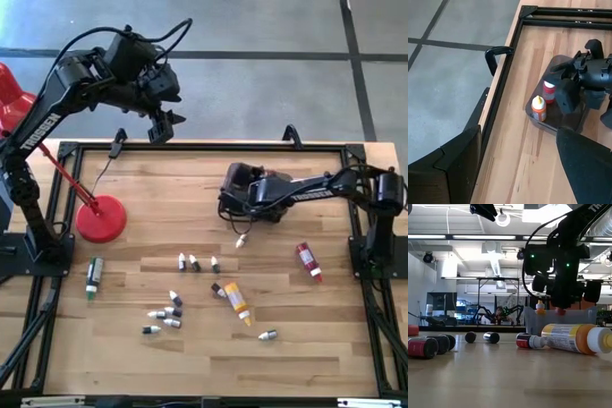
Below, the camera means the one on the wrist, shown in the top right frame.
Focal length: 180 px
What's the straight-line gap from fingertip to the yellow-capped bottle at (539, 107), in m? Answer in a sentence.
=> From the end effector fingertips to the yellow-capped bottle at (539, 107) it is 0.337 metres.
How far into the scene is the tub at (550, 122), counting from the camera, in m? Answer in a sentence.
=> The z-distance from the camera to the tub at (550, 122) is 0.479 metres.
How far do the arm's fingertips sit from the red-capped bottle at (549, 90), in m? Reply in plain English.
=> Distance from the fingertips to the red-capped bottle at (549, 90): 0.368 metres.
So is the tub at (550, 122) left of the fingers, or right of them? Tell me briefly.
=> The tub at (550, 122) is positioned to the gripper's right.
